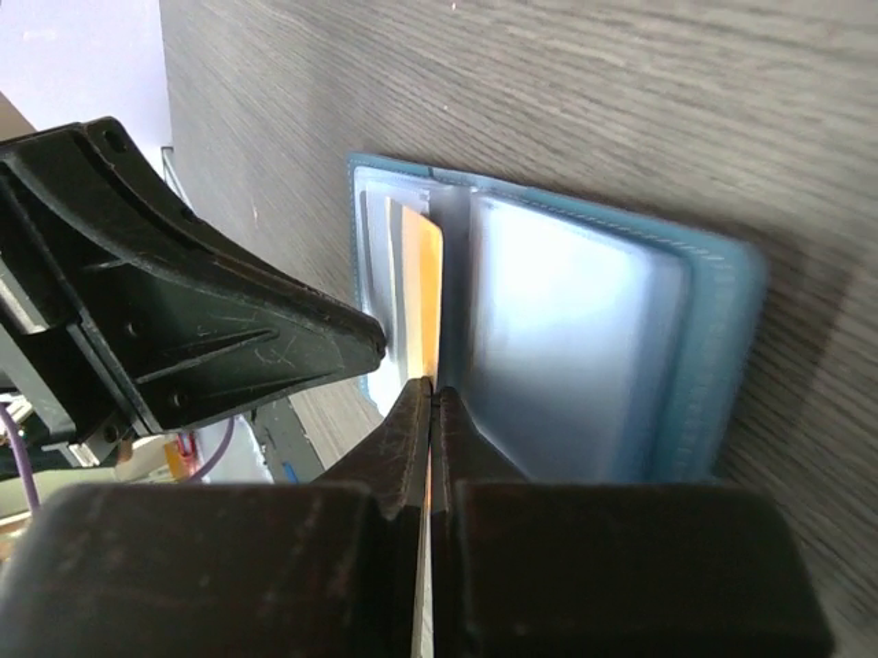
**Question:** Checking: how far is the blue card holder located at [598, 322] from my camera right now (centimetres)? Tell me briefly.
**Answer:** 11.0 centimetres, roughly.

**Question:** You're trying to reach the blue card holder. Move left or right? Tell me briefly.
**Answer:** Right.

